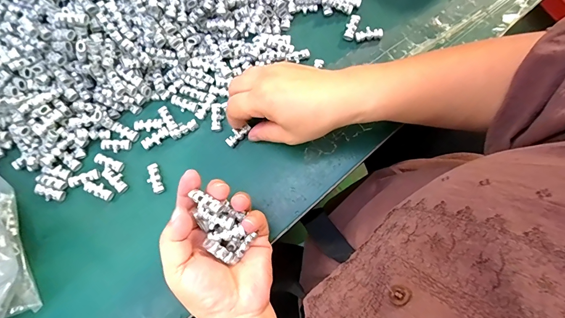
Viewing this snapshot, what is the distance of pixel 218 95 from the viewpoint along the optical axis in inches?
14.21

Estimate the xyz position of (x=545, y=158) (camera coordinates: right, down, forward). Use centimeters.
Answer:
(16.5, -0.1, 20.6)

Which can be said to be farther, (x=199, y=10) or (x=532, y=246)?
(x=199, y=10)

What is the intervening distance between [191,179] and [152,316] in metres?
0.14

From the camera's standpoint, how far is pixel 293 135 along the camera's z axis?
0.30m

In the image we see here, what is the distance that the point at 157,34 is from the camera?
0.34 metres

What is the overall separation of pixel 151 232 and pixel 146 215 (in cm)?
1.8

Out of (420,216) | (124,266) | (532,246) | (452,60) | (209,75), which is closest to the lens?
(532,246)

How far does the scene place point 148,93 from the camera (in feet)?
1.17

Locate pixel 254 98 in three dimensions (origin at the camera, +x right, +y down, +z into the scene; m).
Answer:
(-0.024, -0.052, 0.283)

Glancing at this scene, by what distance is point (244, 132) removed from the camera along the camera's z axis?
0.35 m

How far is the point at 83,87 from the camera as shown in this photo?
1.147 ft

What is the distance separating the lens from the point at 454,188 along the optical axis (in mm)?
227

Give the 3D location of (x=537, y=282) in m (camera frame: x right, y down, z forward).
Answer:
(0.124, 0.060, 0.159)

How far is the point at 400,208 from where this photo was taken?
0.26 m

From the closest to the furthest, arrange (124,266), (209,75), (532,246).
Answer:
(532,246) → (124,266) → (209,75)

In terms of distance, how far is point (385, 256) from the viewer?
0.23 m

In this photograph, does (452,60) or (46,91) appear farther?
(46,91)

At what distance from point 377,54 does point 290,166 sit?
0.16 meters

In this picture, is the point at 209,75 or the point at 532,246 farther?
the point at 209,75

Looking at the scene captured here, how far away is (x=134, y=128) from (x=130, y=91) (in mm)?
39

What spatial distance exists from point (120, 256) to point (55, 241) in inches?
2.71

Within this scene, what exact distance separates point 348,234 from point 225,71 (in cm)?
21.9
